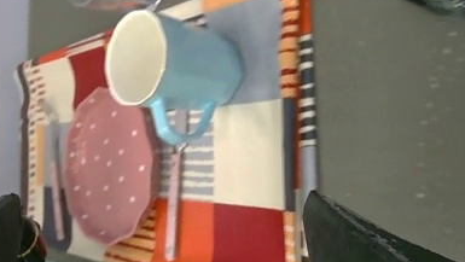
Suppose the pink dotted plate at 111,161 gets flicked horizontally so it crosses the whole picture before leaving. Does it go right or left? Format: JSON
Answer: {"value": "right"}
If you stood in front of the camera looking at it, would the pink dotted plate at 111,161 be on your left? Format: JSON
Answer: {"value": "no"}
